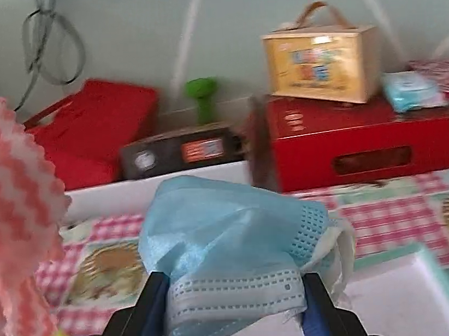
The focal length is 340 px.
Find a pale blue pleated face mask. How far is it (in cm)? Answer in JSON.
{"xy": [235, 249], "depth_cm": 11.4}
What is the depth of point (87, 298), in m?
0.386
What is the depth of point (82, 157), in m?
0.532
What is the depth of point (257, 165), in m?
0.566
